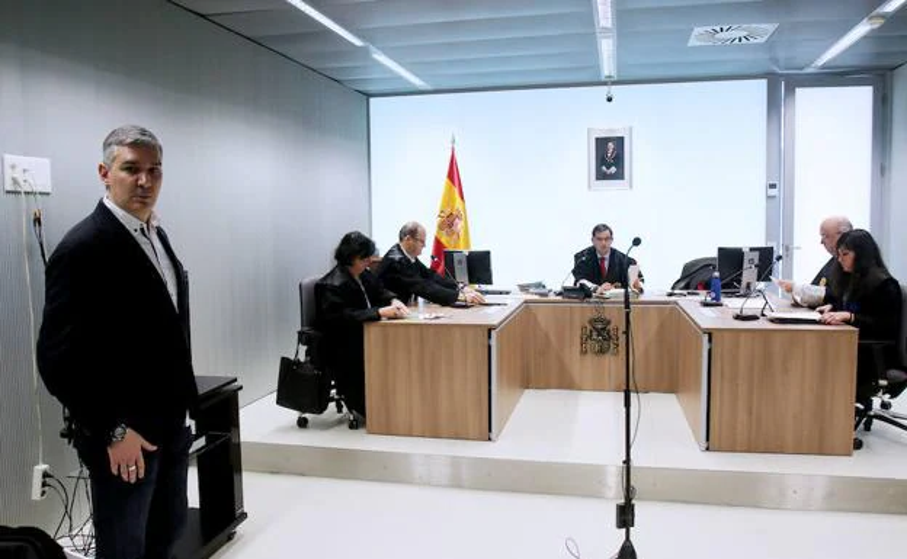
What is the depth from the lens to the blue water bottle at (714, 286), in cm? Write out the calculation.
Edges: (716, 270), (715, 302)
Actual size across the line of sight ≈ 21.8 cm
Apparent size = √((716 − 715)² + (302 − 270)²) = 32 px
Focal length ≈ 660 px
Distance = focal length × actual size ÷ apparent size = 660 × 21.8 ÷ 32 = 449.6 cm
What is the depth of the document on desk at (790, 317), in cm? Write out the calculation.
Edges: (766, 317), (821, 317)
Actual size across the line of sight ≈ 29.0 cm
Apparent size = 821 − 766 = 55 px
Distance = focal length × actual size ÷ apparent size = 660 × 29.0 ÷ 55 = 348.0 cm
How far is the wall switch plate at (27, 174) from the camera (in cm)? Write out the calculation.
Edges: (2, 173), (51, 173)
Actual size across the line of sight ≈ 21.0 cm
Apparent size = 51 − 2 = 49 px
Distance = focal length × actual size ÷ apparent size = 660 × 21.0 ÷ 49 = 282.9 cm
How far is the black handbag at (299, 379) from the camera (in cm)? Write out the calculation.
Edges: (296, 351), (296, 411)
Actual size across the line of sight ≈ 34.2 cm
Apparent size = 411 − 351 = 60 px
Distance = focal length × actual size ÷ apparent size = 660 × 34.2 ÷ 60 = 376.2 cm
